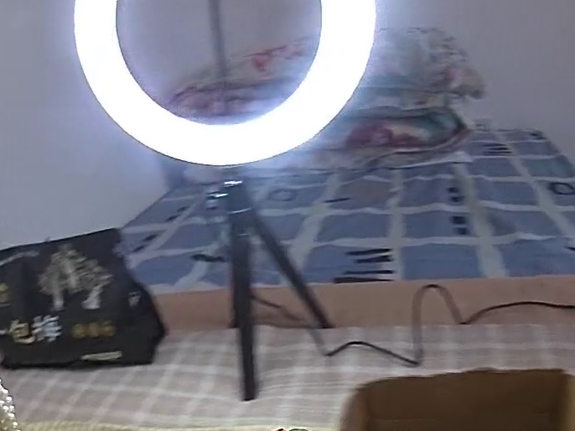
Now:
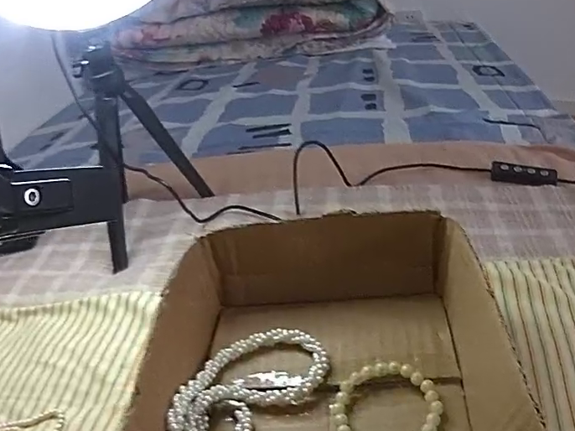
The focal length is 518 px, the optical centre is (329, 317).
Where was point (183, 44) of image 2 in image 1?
hidden
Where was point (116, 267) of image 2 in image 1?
[247, 395]
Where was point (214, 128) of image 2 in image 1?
[314, 248]
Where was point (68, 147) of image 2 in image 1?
[163, 254]
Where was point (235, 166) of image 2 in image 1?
[352, 298]
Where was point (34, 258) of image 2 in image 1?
[158, 376]
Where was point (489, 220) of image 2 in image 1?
out of view
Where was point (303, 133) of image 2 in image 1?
[404, 261]
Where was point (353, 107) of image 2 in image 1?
[446, 232]
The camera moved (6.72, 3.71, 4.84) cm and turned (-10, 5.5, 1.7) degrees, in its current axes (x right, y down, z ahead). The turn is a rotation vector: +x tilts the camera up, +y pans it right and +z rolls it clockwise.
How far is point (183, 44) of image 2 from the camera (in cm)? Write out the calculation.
In image 1: hidden, so can't triangulate
Depth by eye ≈ 101.3 cm
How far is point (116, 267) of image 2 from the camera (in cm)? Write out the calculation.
In image 1: (247, 395)
Lens distortion: too large to triangulate
Depth by eye ≈ 42.8 cm
